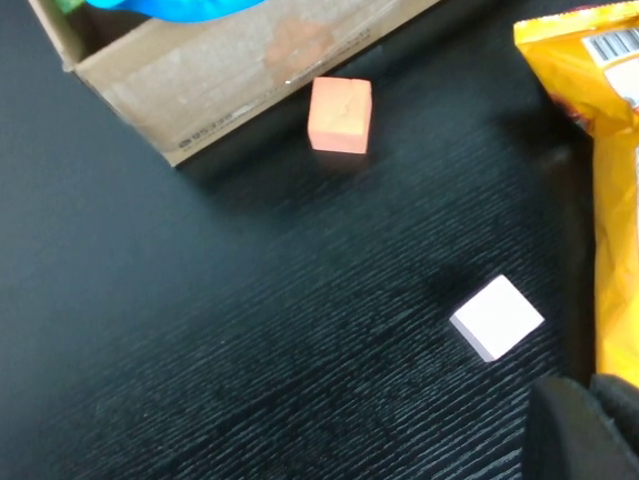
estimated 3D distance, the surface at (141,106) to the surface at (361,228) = 161 millimetres
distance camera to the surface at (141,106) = 368 millimetres
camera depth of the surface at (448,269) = 432 millimetres
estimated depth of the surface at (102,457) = 426 millimetres
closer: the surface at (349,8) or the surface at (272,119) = the surface at (349,8)
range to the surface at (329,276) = 439 millimetres
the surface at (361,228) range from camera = 445 millimetres
